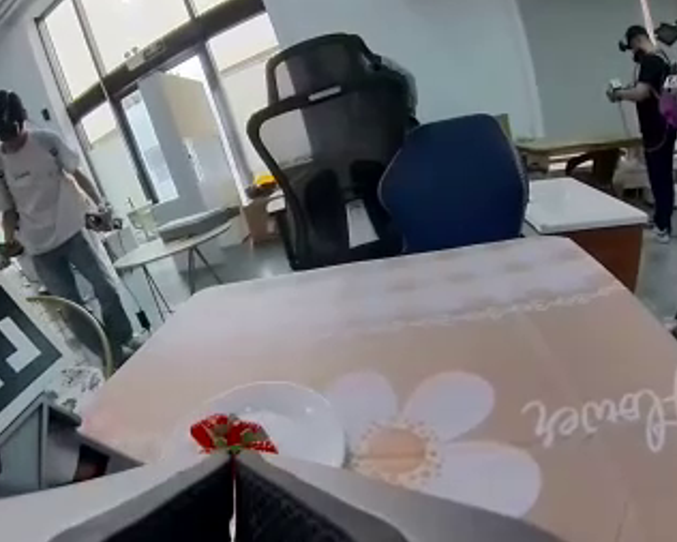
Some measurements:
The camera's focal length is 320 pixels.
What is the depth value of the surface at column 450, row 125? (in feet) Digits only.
3.1
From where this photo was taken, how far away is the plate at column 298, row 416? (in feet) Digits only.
0.9
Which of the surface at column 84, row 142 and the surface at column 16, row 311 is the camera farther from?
surface at column 84, row 142
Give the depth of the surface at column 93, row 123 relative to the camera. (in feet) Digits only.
11.7
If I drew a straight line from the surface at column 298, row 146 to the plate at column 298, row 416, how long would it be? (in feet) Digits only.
3.0
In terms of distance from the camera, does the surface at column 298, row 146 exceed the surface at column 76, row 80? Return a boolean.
False
